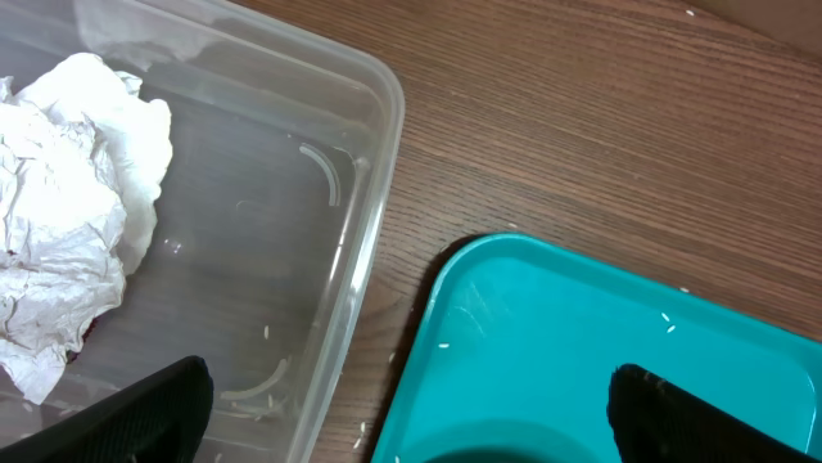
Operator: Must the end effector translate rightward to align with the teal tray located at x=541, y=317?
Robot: Yes.
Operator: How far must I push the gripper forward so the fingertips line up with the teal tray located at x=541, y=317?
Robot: 14.1 centimetres or so.
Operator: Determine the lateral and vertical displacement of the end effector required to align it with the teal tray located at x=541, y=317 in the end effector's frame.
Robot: You'd move 8.2 centimetres right and 9.0 centimetres down.
